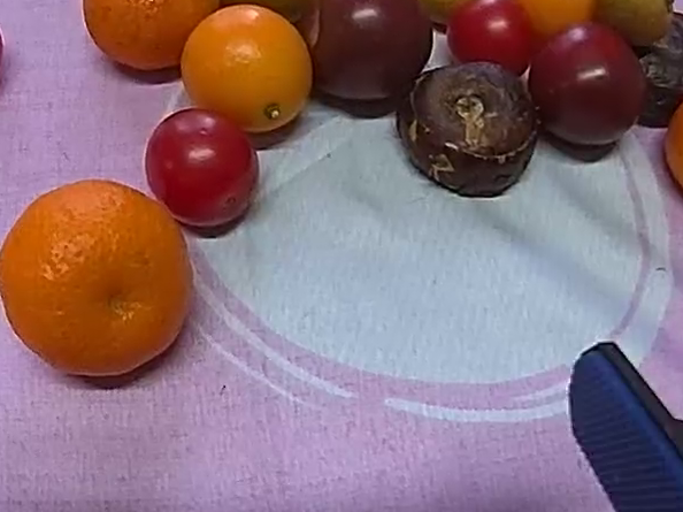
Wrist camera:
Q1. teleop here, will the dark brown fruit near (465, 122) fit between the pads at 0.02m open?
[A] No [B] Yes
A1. A

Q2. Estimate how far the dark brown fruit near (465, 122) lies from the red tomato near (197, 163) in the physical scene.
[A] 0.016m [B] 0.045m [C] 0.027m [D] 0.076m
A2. D

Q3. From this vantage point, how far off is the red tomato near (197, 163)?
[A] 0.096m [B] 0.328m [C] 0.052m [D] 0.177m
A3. D

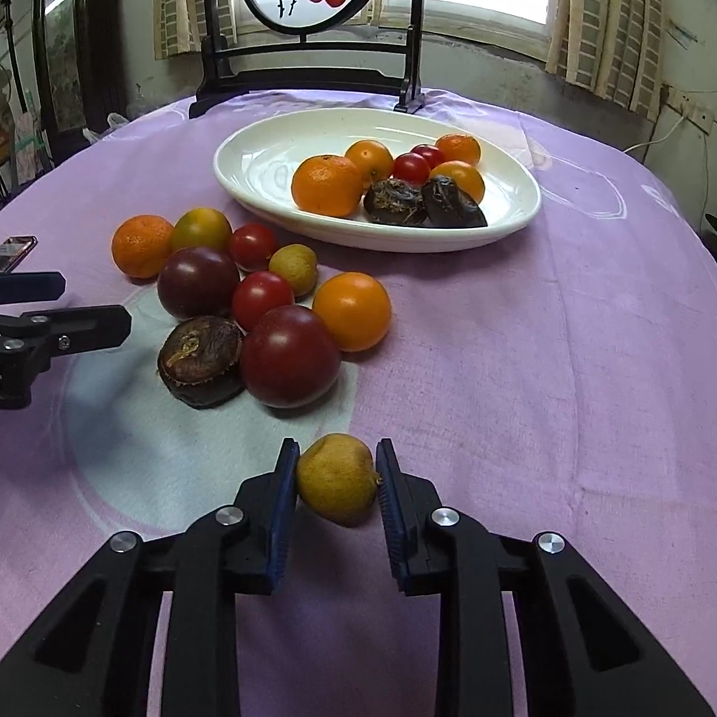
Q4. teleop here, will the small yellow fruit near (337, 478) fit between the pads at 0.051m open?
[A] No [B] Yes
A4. B

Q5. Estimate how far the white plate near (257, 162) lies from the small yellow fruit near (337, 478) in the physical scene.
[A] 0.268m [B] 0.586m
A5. A

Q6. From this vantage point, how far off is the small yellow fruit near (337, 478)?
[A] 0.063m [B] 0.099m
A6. B

